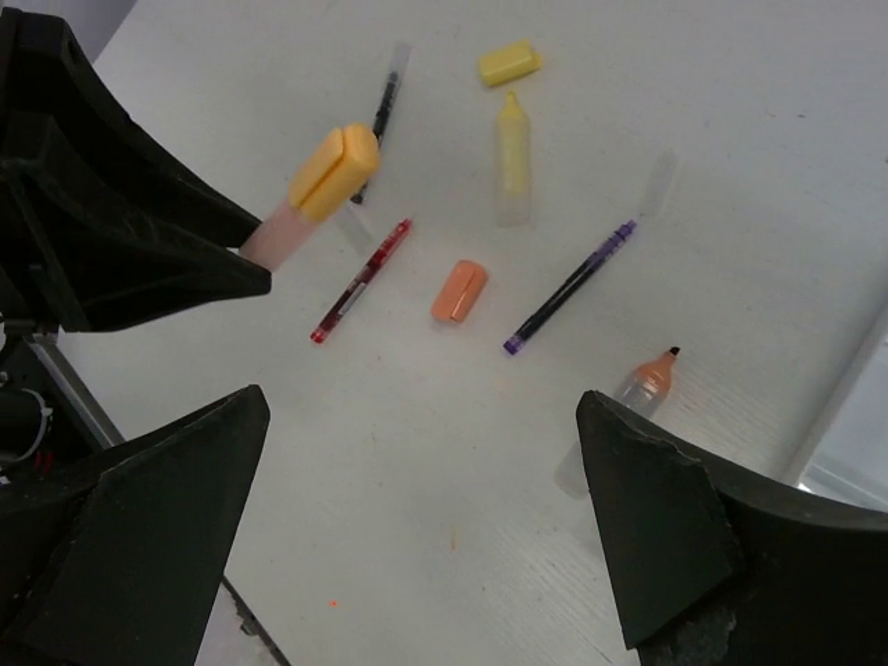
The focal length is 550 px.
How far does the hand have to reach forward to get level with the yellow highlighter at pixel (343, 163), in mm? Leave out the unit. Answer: 102
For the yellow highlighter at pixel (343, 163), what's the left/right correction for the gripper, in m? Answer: 0.033 left
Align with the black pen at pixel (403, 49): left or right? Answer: left
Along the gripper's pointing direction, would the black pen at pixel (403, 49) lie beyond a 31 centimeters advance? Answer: Yes.
